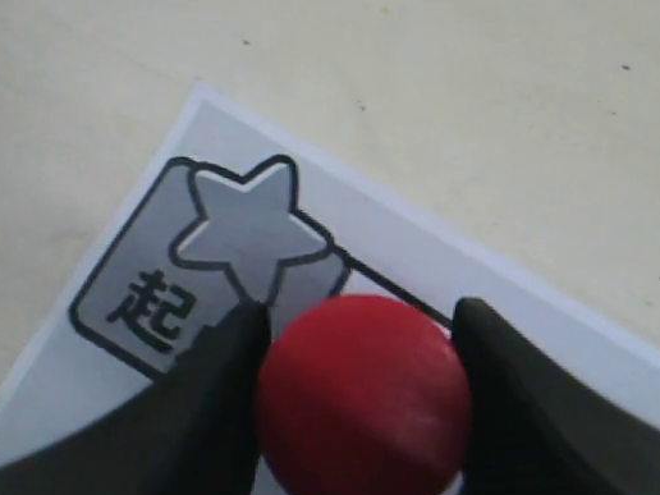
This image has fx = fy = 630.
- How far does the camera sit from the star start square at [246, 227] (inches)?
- 6.2 inches
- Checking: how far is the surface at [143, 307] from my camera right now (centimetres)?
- 15.5 centimetres
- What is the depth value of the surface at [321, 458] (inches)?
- 4.0 inches
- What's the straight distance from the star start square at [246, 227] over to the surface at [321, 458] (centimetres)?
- 7.1 centimetres
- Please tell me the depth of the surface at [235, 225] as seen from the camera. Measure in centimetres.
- 15.8 centimetres
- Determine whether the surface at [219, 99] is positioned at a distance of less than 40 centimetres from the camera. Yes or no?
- Yes
